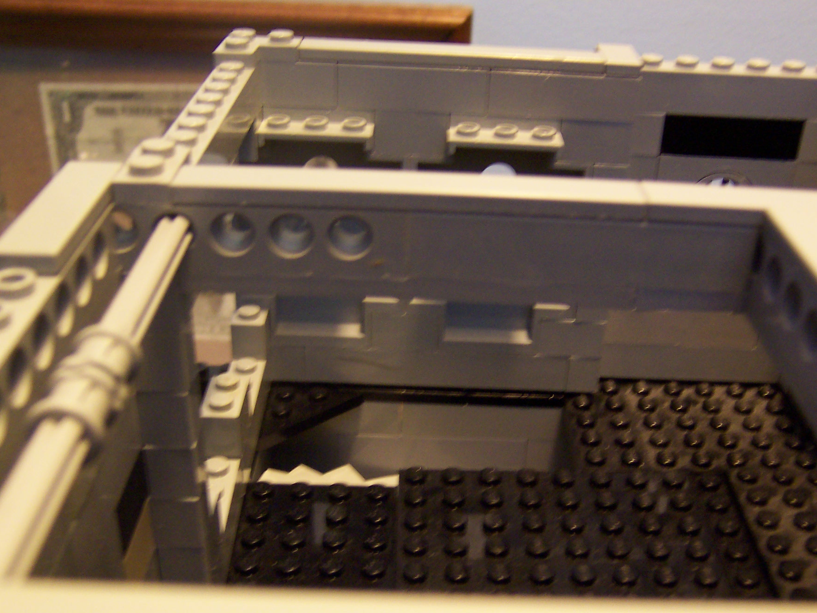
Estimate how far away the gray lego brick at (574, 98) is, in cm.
21.9
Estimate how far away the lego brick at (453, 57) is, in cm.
21.8
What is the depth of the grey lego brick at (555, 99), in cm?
21.9
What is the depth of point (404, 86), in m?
0.21
